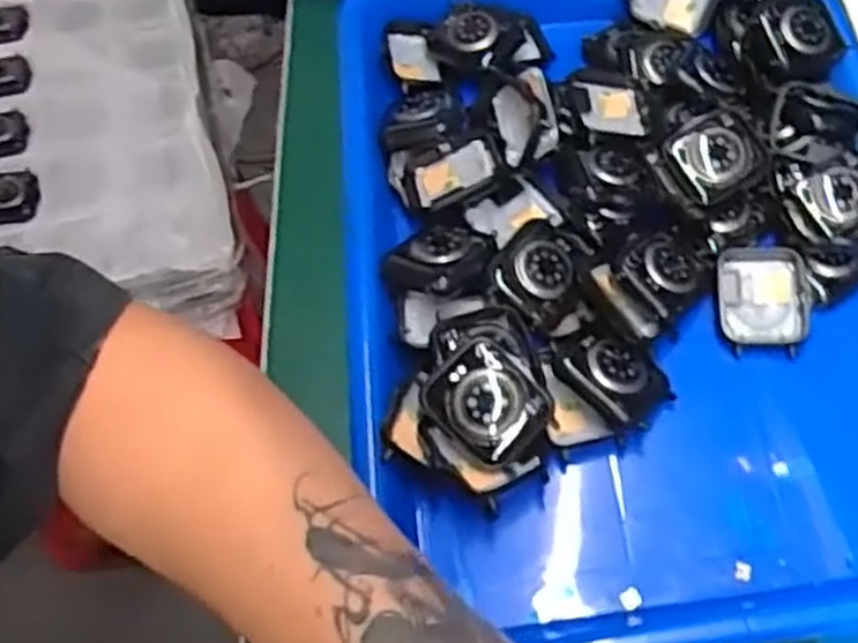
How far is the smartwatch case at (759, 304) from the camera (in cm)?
39.4
